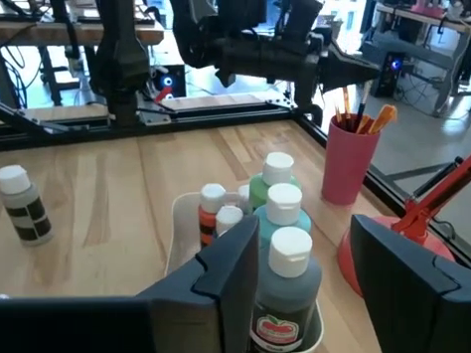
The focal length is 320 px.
(1) If the image is read out row by row starting from the top, is the white cap at (290,245) reached after the pink cup?
Solution: yes
(2) If you nudge a selection box from the bottle at (19,190) to the pink cup on this image using arrow keys, do you press left or right?
Solution: right
(3) If a perception system reported the bottle at (19,190)'s side relative to the gripper in the camera view without error, which side would it report, left or right?
Solution: left
(4) If I poke the pink cup on its right side, will it slide toward the centre of the photo?
Solution: yes
(5) If a sensor reports each object's distance from the lens in meters, which reading would be higher, the pink cup or the white cap at (290,245)?
Solution: the pink cup
(6) To drag a selection box from the center of the pink cup to the center of the white cap at (290,245) in top-origin pixel coordinates, would the y displacement be positive or negative?
Solution: positive
